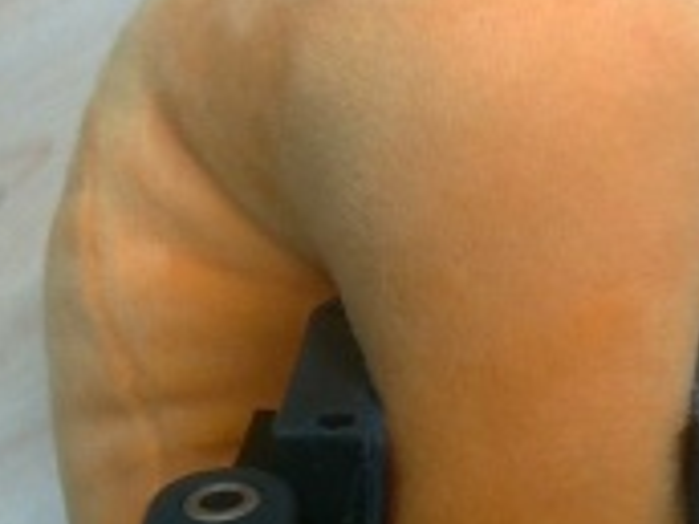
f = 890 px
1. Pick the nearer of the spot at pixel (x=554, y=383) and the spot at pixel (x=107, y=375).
The spot at pixel (x=554, y=383)
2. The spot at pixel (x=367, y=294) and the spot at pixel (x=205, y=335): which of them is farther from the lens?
The spot at pixel (x=205, y=335)
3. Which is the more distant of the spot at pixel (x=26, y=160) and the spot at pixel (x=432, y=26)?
The spot at pixel (x=26, y=160)
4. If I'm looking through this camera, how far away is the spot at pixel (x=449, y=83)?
80mm
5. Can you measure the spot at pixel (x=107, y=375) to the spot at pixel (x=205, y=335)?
16mm
